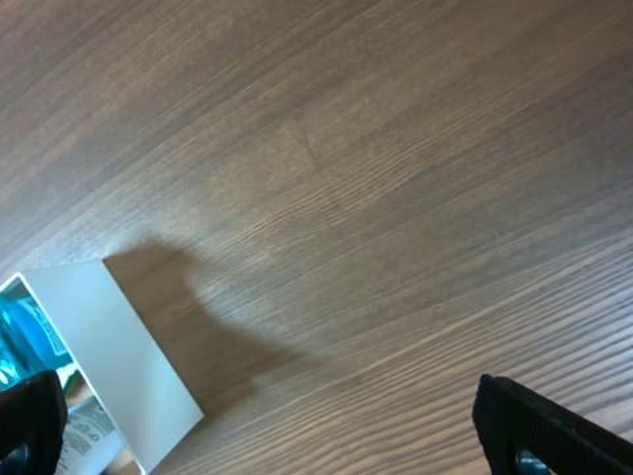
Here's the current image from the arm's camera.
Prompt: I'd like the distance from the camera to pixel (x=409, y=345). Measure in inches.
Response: 14.5

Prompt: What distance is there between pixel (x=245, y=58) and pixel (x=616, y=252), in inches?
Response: 13.3

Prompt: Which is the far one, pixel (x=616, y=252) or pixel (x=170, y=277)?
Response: pixel (x=170, y=277)

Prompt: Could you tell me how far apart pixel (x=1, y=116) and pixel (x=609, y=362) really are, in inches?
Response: 23.9

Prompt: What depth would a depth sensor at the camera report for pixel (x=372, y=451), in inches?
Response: 14.8

